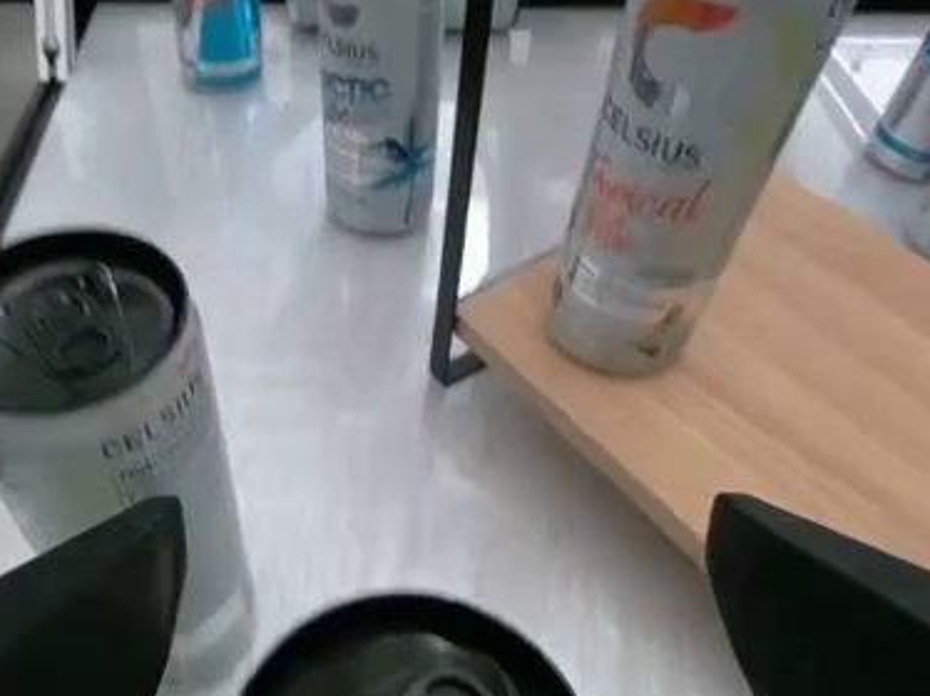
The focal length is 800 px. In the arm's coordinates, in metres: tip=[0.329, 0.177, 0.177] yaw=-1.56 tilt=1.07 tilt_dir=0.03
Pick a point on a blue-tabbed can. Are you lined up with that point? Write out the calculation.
Blue-tabbed can: pixel (217, 21)
Spot straight below the gripper: (442, 624)
Error right in the image ≈ -0.106 m
Error up in the image ≈ 0.419 m
Image right, in the arm's axes = (cos(yaw), sin(yaw)) = (cos(-1.56), sin(-1.56)) = (0.011, -1.000)
Image up, in the arm's axes = (-sin(yaw), cos(yaw)) = (1.000, 0.011)
Move = error right × image right + error up × image up = -0.106 × (0.011, -1.000) + 0.419 × (1.000, 0.011) = (0.418, 0.111) m
Goal = tip + move = (0.329, 0.177) + (0.418, 0.111) = (0.747, 0.288) m
Distance to move = √(0.418² + 0.111²) = 0.432 m
Lined up (within 0.02 m)? 0.432 ≥ 0.02, so no
